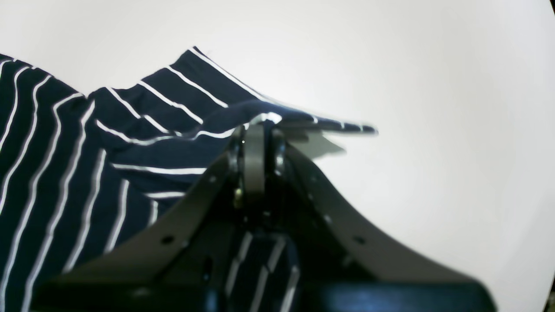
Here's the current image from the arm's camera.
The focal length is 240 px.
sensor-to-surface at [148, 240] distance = 57 mm
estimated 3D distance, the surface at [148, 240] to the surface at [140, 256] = 6 mm
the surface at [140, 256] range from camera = 52 mm
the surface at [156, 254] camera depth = 52 mm
